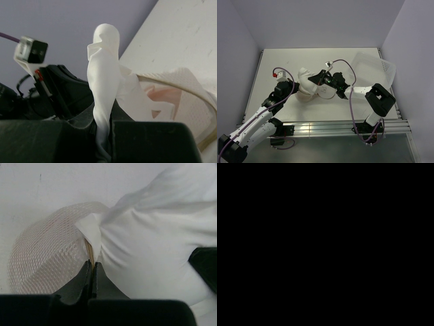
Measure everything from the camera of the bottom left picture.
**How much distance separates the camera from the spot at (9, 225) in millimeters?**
261

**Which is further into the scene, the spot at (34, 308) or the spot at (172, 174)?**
spot at (172, 174)

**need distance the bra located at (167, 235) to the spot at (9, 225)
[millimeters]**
237

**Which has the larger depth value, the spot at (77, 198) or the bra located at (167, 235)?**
spot at (77, 198)

